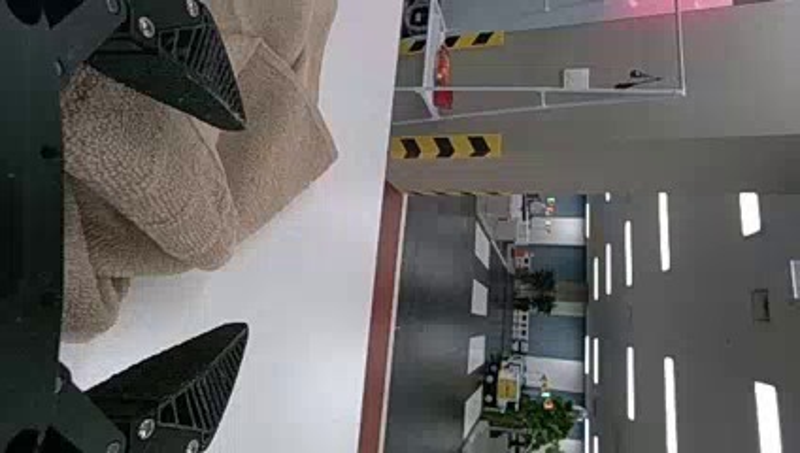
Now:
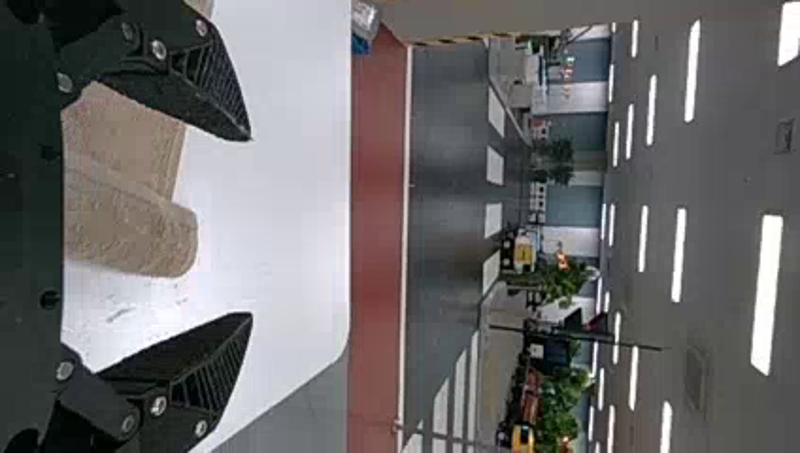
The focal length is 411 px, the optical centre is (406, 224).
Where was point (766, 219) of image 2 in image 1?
[758, 387]
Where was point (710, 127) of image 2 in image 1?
[685, 281]
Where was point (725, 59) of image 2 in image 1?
[694, 219]
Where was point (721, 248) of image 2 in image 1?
[714, 408]
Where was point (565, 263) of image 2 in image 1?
[550, 403]
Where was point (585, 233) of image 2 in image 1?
[569, 365]
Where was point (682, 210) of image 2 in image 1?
[669, 360]
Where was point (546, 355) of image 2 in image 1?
out of view
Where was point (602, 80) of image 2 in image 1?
[579, 216]
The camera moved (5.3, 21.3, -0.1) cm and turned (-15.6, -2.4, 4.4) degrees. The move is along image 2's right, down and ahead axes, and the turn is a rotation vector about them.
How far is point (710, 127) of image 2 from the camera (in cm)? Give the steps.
Same point in image 1: (685, 281)
Lens distortion: small
Corrected for the turn = (685, 281) rotated by (15.6, 2.4, -4.4) degrees = (712, 145)
Parallax in y = 145 - 127 = 18 px
Pixels from centre = 145 - 224 = -79 px
Depth = (focal length · move down - pixels from centre · move ahead) / parallax = (411 · 21.3 - (-79) · (-0.1)) / 18 = (8754.3 - 7.9) / 18 = 8746.4 / 18 = 485.9 cm
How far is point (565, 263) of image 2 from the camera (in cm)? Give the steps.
Same point in image 1: (550, 403)
Lens distortion: small
Corrected for the turn = (550, 403) rotated by (15.6, 2.4, -4.4) degrees = (567, 272)
Parallax in y = 272 - 263 = 9 px, too small to triangulate
Depth by eye ≈ 895.2 cm
